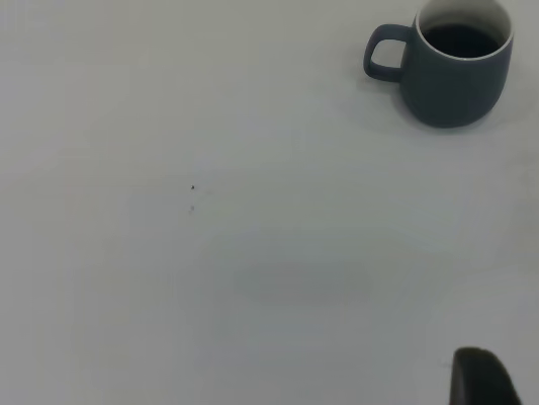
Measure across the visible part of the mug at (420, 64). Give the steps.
Actual span: about 13.2 cm
Edge pixels: (363, 64), (509, 64)
Span in the image = 509 - 363 = 146 px
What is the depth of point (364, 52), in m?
0.57
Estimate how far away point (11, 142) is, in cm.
56.9
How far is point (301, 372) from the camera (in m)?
0.48
